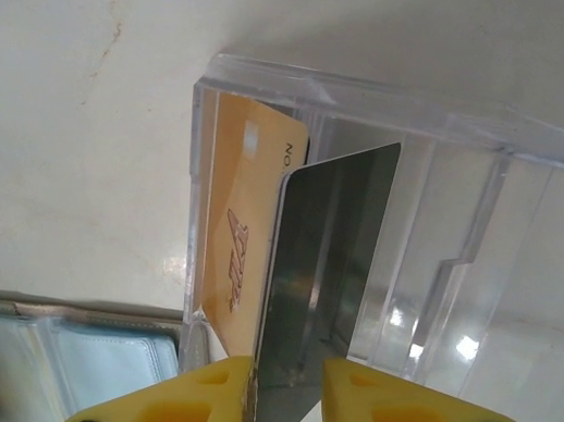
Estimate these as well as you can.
Compute the depth of the point at 206,246 in camera coordinates.
~168 millimeters
How far away does the point at 185,74 sit from the point where this was shot?
~148 millimeters
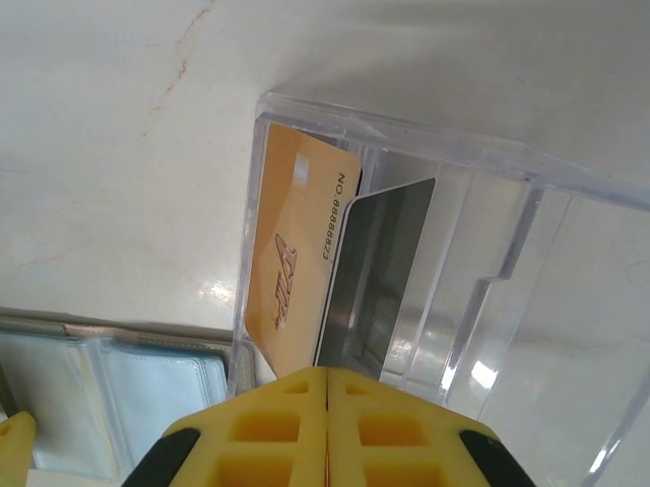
Compute the depth of the point at 595,292 in camera coordinates.
~141 millimeters
How far away does the point at 348,393 sit from the point where this was shot?
~77 millimeters
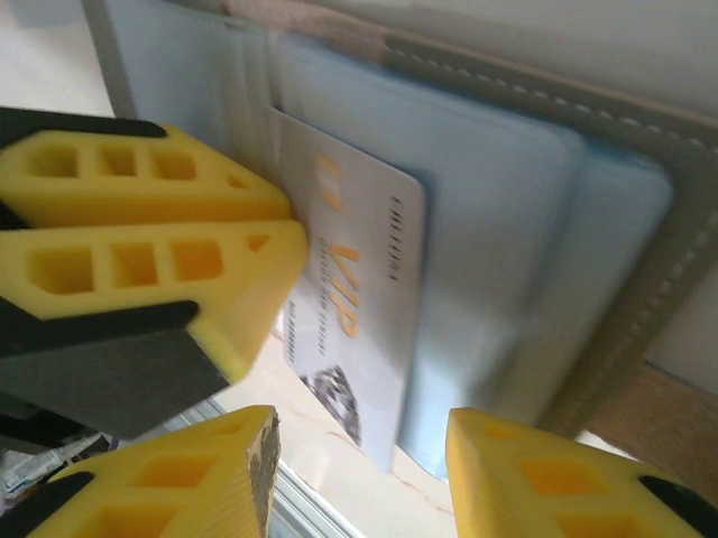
Compute the depth of the point at 209,168 in camera coordinates.
~107 millimeters
How far away does the point at 26,146 sit from the point where this was shot?
~92 millimeters
